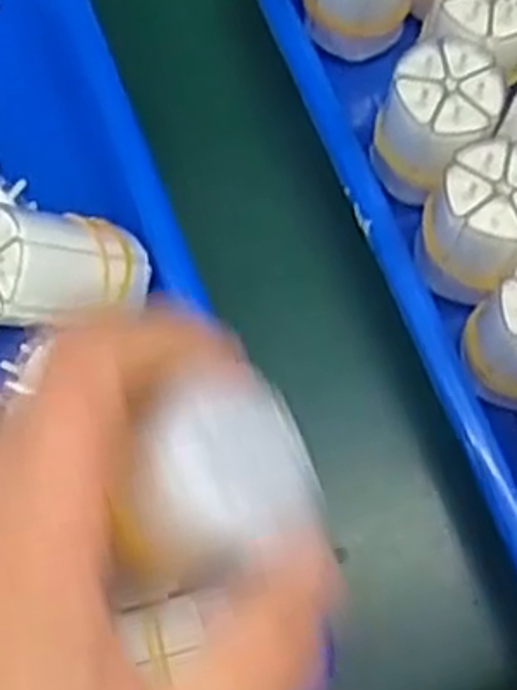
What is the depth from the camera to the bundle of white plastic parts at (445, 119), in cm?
40.2
